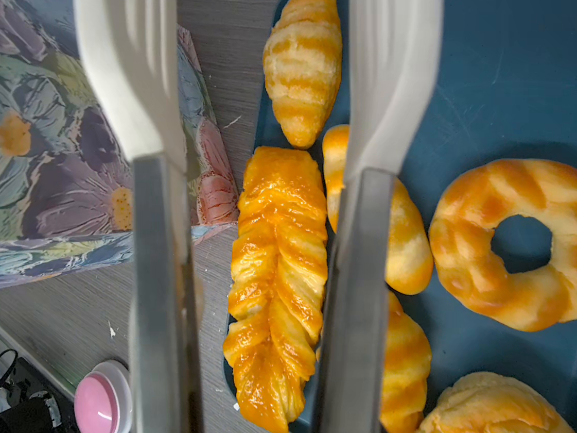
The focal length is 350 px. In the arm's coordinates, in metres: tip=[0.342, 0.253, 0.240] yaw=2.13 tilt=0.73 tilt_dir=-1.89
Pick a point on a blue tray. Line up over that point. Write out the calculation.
Blue tray: pixel (537, 59)
Spot straight below the gripper: (387, 279)
Error right in the picture: about 0.103 m
Error up in the picture: about 0.146 m
Picture right, in the arm's axes = (cos(yaw), sin(yaw)) = (cos(2.13), sin(2.13)) = (-0.531, 0.848)
Picture up, in the arm's axes = (-sin(yaw), cos(yaw)) = (-0.848, -0.531)
Move = error right * picture right + error up * picture up = 0.103 * (-0.531, 0.848) + 0.146 * (-0.848, -0.531) = (-0.179, 0.010) m
Target = tip + move = (0.342, 0.253) + (-0.179, 0.010) = (0.163, 0.263) m
Length of the move = sqrt((-0.179)^2 + 0.010^2) = 0.179 m
Lined up already (within 0.02 m)? 0.179 >= 0.02, so no
